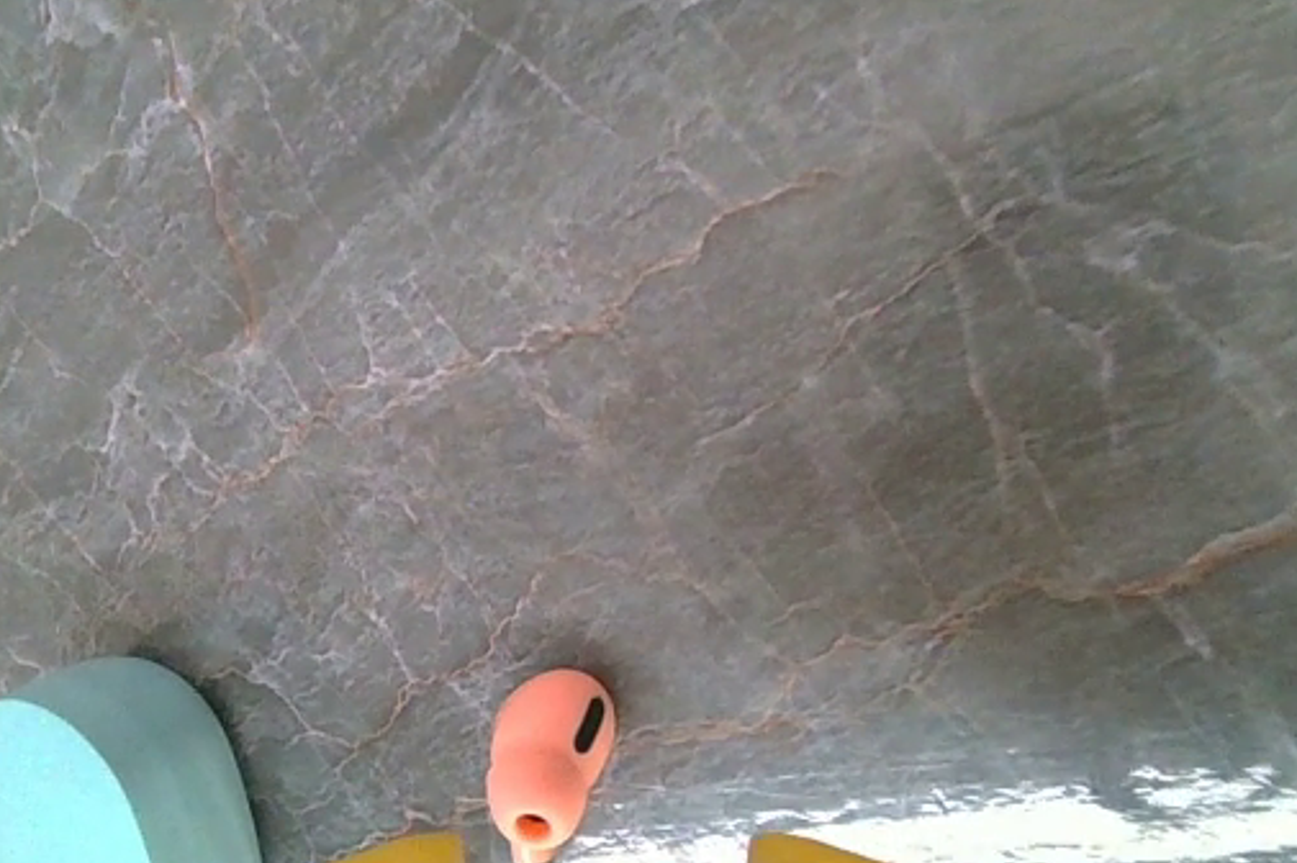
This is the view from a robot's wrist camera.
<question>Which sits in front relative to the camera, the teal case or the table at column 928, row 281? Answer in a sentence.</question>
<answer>It's the table.</answer>
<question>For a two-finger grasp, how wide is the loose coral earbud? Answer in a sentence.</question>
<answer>I'd estimate 0.014 meters.</answer>
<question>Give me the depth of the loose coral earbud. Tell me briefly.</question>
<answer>Around 0.121 meters.</answer>
